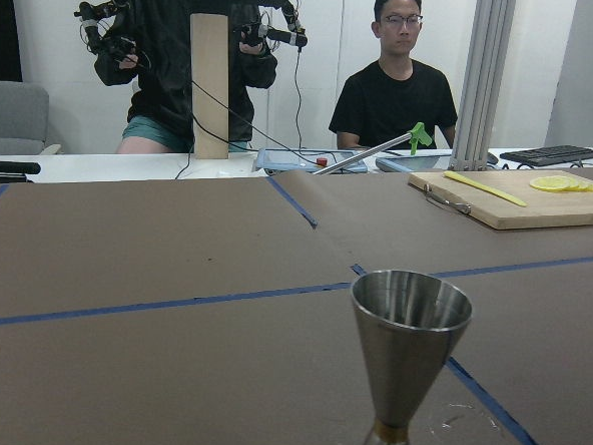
[request] What's the depth of pixel column 252, row 391 in this frame? (Unit: millimeters)
[reply] Approximately 302 mm
[request] So how much further back is pixel column 96, row 273 than pixel column 455, row 312, then? (Unit: millimeters)
[reply] Approximately 252 mm
[request] Give an estimate of the distance between pixel column 252, row 391 and pixel column 38, row 423. (Unit: millimeters)
[reply] Approximately 126 mm
[request] Let me know how far beyond pixel column 209, row 99 pixel column 69, row 29 sits along the viewing direction. (Unit: millimeters)
[reply] Approximately 905 mm
